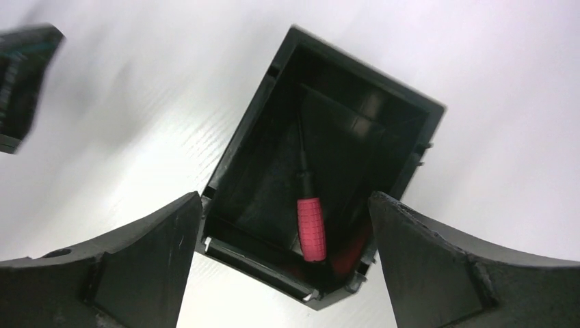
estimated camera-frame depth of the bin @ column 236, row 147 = 7.5in
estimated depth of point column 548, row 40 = 11.1in
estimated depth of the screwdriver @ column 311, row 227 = 9.8in
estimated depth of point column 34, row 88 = 7.5in
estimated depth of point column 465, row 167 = 10.9in
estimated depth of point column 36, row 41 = 7.1in
